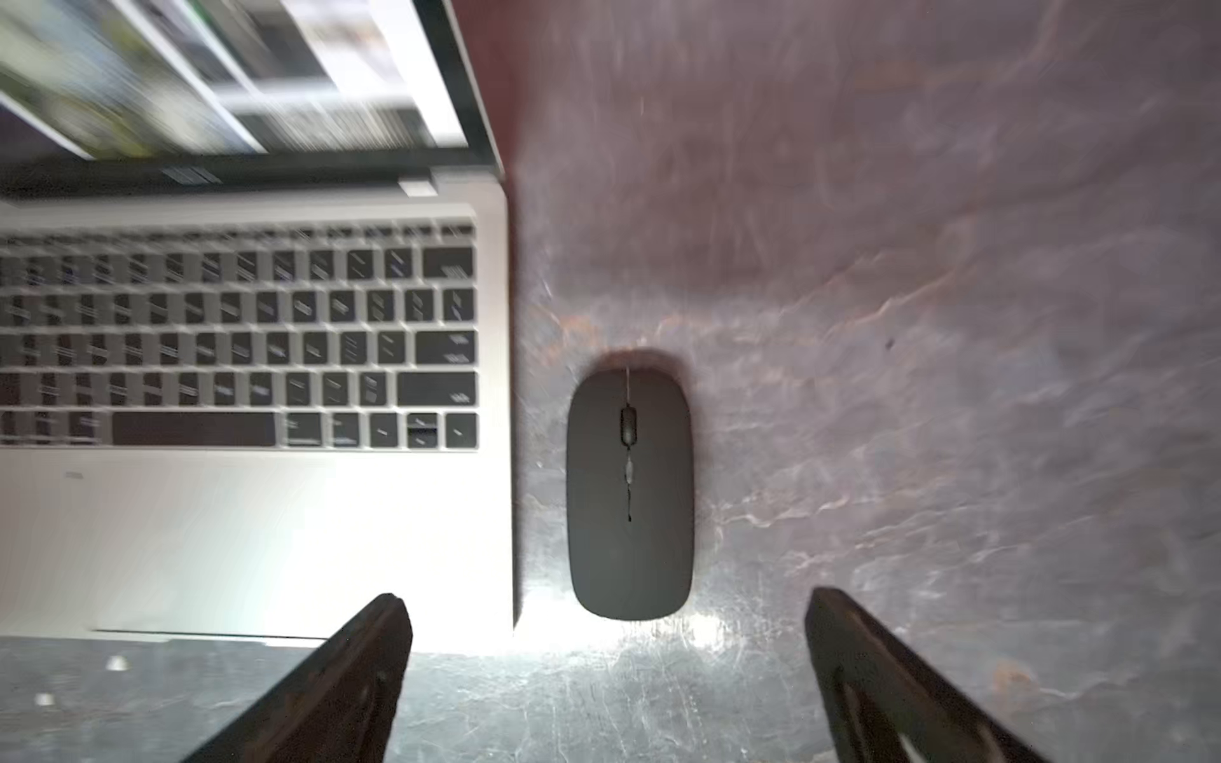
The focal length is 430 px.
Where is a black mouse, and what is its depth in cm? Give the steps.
Position in the image: (629, 417)
Edges: (630, 370), (630, 620)
Size in pixels = 620 - 370 = 250 px
Physical size ≈ 11.0 cm
Distance from the camera = focal length × physical size / size in pixels = 430 × 11.0 / 250 = 18.9 cm
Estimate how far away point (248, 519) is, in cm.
21.6
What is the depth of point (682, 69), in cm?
19.9
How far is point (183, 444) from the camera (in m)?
0.216
